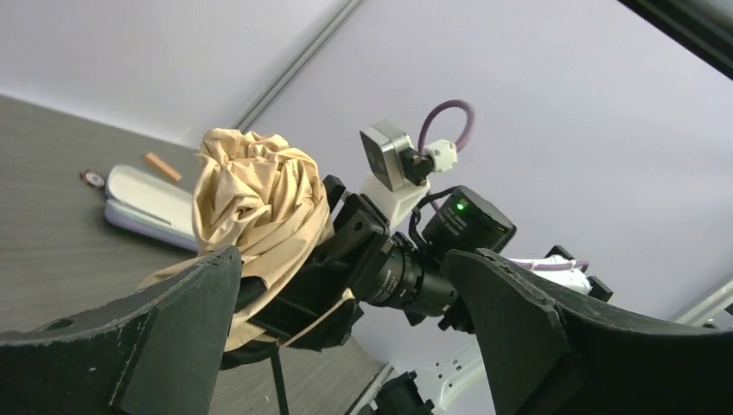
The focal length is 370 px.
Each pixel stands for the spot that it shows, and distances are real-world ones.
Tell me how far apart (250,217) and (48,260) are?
14.88 inches

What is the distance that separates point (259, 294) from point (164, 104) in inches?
29.85

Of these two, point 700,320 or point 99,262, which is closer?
point 99,262

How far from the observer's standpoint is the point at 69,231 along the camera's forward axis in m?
0.481

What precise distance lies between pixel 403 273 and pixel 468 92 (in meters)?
0.685

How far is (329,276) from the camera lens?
9.87 inches

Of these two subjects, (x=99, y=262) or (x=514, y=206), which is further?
(x=514, y=206)

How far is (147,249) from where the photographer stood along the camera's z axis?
562 mm

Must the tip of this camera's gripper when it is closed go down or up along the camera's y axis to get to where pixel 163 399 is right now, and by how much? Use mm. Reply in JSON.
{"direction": "down", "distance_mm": 27}

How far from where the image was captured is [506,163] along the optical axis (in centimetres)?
82.9

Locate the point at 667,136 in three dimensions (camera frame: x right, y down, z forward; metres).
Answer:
(0.603, -0.144, 0.739)

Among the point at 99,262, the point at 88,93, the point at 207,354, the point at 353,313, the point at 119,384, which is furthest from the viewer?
the point at 88,93

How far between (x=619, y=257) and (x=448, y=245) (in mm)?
635

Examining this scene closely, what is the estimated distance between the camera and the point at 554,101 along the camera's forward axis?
0.806 meters

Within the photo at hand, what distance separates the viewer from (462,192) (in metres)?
0.305

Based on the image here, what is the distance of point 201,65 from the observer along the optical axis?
0.812 meters

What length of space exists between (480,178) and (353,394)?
20.58 inches

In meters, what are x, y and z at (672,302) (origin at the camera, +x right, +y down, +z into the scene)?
(0.597, 0.183, 0.719)

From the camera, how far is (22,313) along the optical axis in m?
0.368

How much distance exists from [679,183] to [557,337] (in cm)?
86.9

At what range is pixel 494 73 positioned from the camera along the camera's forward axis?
849mm

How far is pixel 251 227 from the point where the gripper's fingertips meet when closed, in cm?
9.7

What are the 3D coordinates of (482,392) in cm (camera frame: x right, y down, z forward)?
(25.4, 40.4, 81.1)

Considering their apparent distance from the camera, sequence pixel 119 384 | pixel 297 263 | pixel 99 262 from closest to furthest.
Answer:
1. pixel 119 384
2. pixel 297 263
3. pixel 99 262

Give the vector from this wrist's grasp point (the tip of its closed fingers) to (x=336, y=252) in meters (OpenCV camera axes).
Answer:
(-0.016, 0.011, 0.094)

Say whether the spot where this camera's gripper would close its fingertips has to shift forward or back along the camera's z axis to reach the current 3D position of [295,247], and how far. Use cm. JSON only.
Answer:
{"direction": "forward", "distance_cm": 8.0}

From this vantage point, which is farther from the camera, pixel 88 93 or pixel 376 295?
pixel 88 93
